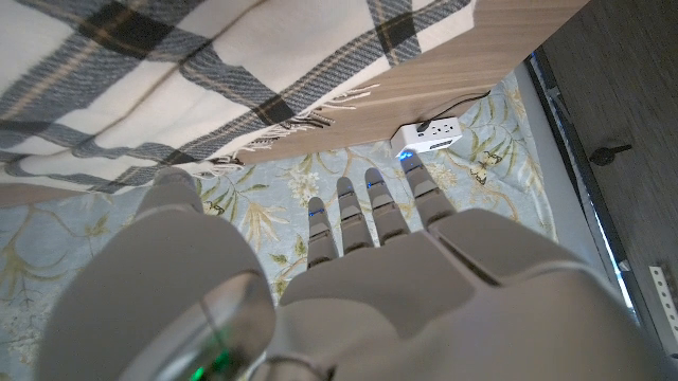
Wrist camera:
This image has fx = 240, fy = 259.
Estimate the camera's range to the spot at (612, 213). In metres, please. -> Depth: 1.169 metres.
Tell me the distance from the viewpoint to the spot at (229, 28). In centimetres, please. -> 21.4 centimetres, roughly.
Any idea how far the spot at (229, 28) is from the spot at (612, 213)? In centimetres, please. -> It comes to 177.4 centimetres.
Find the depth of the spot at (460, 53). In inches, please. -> Maybe 13.3 inches.
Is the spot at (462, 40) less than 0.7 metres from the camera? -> yes
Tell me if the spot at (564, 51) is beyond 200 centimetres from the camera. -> no
